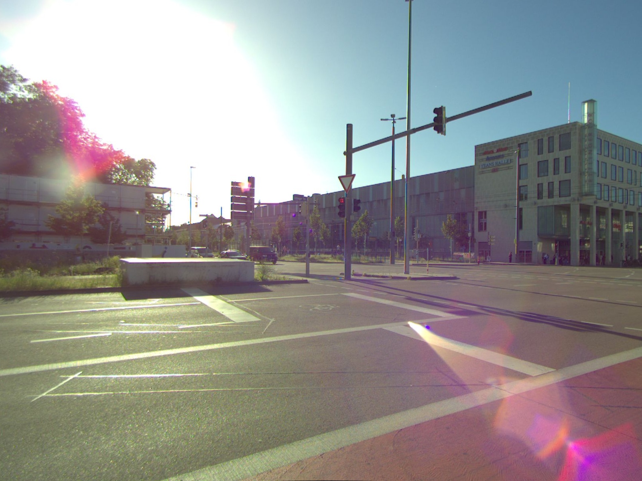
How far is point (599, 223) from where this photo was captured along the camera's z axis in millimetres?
63650

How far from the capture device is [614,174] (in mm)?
66410

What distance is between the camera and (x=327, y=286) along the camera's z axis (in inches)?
486

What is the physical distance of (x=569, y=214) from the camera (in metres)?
59.7

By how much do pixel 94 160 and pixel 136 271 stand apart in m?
49.9

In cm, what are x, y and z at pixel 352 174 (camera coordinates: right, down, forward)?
(128, -261, 1617)

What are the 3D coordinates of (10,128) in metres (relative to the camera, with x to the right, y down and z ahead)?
(-35.61, -12.35, 46.19)

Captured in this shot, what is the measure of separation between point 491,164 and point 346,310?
70.6 metres

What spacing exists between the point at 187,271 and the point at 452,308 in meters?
8.17

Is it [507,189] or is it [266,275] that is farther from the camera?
[507,189]

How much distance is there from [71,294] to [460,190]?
7490 cm

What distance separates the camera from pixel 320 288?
11.8 meters

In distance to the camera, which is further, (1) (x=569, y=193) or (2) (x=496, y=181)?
(2) (x=496, y=181)

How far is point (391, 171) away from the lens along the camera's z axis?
133ft

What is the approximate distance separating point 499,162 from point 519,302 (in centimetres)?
6640

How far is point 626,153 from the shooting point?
68856mm

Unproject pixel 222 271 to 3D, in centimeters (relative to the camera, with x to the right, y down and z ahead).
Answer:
(-328, 98, 1318)

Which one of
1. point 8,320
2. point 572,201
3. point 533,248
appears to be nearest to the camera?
point 8,320

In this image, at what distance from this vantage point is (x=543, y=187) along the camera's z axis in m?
63.0

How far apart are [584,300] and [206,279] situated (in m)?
11.0

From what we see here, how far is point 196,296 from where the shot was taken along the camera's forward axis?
10.00 m

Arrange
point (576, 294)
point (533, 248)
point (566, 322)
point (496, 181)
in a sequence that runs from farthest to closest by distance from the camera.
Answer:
point (496, 181), point (533, 248), point (576, 294), point (566, 322)
